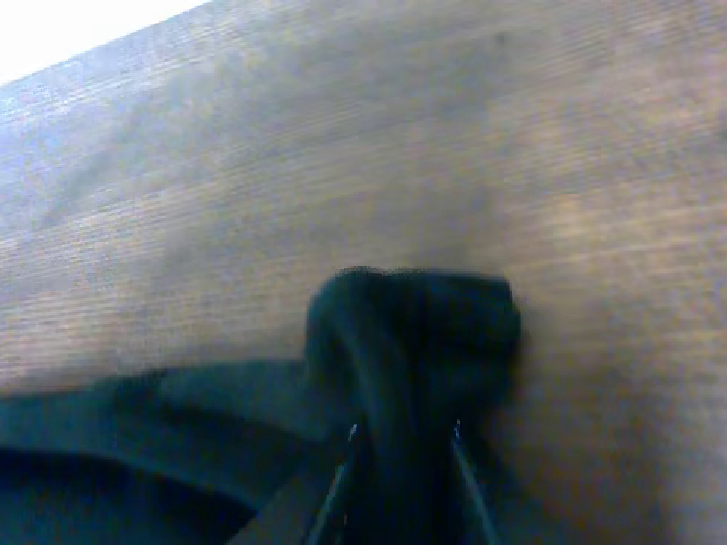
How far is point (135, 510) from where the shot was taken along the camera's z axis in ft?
0.44

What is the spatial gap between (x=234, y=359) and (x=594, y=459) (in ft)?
0.29

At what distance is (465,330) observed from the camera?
0.10m

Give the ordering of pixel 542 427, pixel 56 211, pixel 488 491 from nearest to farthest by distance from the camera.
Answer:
pixel 488 491 < pixel 542 427 < pixel 56 211

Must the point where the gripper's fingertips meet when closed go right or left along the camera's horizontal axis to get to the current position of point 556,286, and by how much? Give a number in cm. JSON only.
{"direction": "right", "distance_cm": 3.3}

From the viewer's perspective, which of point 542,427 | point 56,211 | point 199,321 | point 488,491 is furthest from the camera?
point 56,211

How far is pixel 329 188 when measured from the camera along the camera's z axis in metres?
0.14

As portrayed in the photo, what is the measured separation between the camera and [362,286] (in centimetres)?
11.2

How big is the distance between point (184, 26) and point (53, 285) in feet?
0.35

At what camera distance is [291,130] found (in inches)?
5.85

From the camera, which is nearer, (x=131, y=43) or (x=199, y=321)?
(x=199, y=321)

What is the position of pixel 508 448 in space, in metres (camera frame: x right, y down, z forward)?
(0.029, 0.035, 0.095)

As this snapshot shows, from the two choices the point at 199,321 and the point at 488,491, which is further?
the point at 199,321

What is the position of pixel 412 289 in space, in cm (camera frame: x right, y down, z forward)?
(1.1, 0.4, 11.0)

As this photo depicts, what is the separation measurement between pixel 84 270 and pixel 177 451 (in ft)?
0.24

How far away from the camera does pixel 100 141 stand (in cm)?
19.0

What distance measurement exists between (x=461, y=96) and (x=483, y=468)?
3.65 inches

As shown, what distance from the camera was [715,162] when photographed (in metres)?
0.09

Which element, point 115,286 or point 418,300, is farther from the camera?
point 115,286

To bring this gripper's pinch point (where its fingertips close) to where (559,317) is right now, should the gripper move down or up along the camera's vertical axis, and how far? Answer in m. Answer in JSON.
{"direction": "up", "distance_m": 0.025}

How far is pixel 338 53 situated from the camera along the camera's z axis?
15.0 cm

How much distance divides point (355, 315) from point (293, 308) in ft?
0.08

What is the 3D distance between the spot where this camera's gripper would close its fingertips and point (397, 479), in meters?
0.009

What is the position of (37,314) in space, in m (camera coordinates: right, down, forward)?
(-0.109, 0.014, 0.173)

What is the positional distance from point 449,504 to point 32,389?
0.14m

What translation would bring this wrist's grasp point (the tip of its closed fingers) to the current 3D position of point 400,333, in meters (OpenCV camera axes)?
(0.001, -0.021, 0.013)

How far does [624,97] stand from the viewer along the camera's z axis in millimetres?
106
